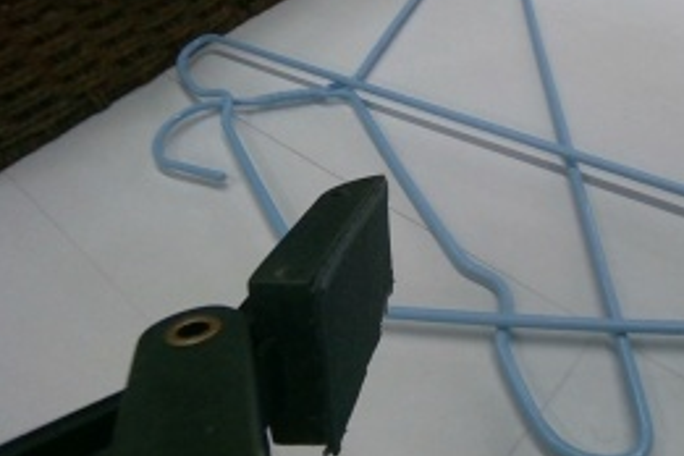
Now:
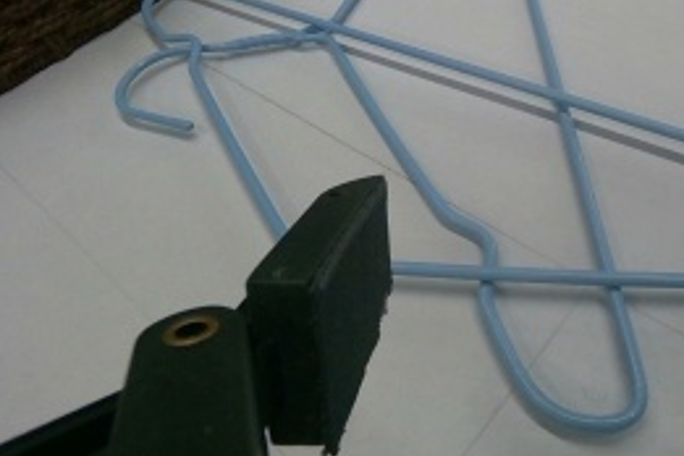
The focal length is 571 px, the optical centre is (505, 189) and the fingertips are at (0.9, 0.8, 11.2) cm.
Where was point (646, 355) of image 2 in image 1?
[651, 397]
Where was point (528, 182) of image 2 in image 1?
[539, 233]
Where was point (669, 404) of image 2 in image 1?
[674, 445]
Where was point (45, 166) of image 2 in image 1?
[86, 213]
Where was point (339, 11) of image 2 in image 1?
[361, 68]
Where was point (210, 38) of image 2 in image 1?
[241, 92]
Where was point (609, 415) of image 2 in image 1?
[617, 454]
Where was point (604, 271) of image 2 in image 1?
[611, 318]
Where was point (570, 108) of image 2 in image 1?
[577, 163]
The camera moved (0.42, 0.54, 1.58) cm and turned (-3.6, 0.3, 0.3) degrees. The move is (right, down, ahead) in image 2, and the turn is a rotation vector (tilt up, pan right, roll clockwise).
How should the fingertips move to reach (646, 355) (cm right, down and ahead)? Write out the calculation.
In image 1: (651, 397)
Lens distortion: small
Corrected for the turn = (651, 397) rotated by (3.6, -0.3, -0.3) degrees = (646, 356)
Parallax in y = 356 − 355 = 1 px, too small to triangulate
Estimated depth ≈ 16.1 cm
Right of the camera = (x − centre x) × depth ÷ focal length = (646 − 505) × 16.1 ÷ 571 = 4.0 cm
Down from the camera = (y − centre y) × depth ÷ focal length = (355 − 189) × 16.1 ÷ 571 = 4.7 cm
From the fingertips = (right, down, depth) − fingertips = (4.0, 4.7, 16.1) − (0.9, 0.8, 11.2) = (3.1, 3.9, 4.9) cm
Is that point where the fingertips would close? no
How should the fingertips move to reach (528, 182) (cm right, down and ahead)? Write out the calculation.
In image 1: (539, 233)
Lens distortion: small
Corrected for the turn = (539, 233) rotated by (3.6, -0.3, -0.3) degrees = (536, 197)
Parallax in y = 197 − 182 = 15 px
Pixels from centre = 197 − 189 = 8 px
Depth = (focal length × move down − pixels from centre × move ahead) ÷ parallax = (571 × 0.54 − 8 × 1.58) ÷ 15 = (308.34 − 12.64) ÷ 15 = 295.7 ÷ 15 = 19.7 cm
Right of the camera = (x − centre x) × depth ÷ focal length = (528 − 505) × 19.7 ÷ 571 = 0.8 cm
Down from the camera = (y − centre y) × depth ÷ focal length = (182 − 189) × 19.7 ÷ 571 = -0.2 cm
From the fingertips = (right, down, depth) − fingertips = (0.8, -0.2, 19.7) − (0.9, 0.8, 11.2) = (-0.1, -1.0, 8.5) cm
Is that point where the fingertips would close? no
